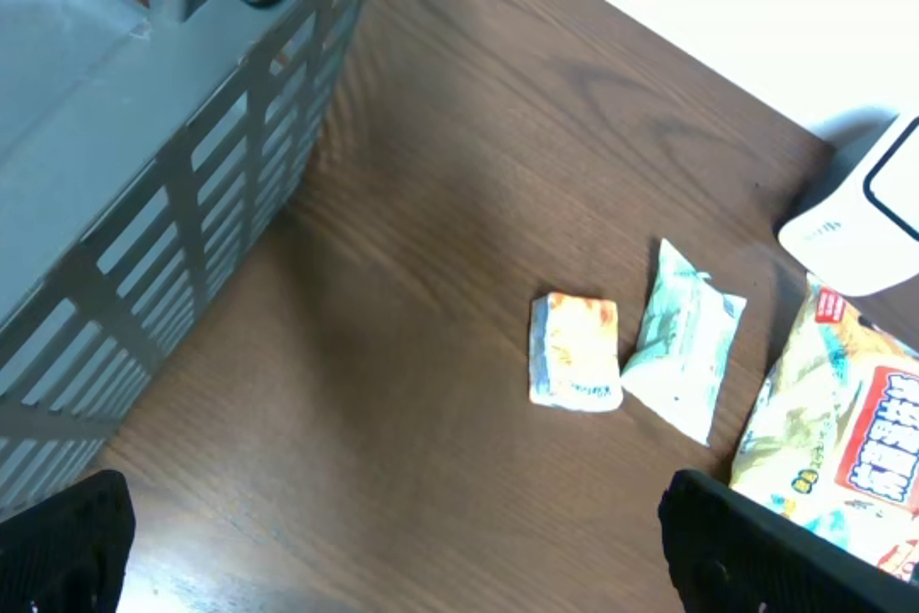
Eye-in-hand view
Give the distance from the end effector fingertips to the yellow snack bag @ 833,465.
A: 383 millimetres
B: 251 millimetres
A: 383 millimetres
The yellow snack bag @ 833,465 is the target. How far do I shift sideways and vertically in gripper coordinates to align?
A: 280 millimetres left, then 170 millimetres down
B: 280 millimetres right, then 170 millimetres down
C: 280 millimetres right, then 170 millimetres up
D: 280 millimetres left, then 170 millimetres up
B: 280 millimetres right, then 170 millimetres down
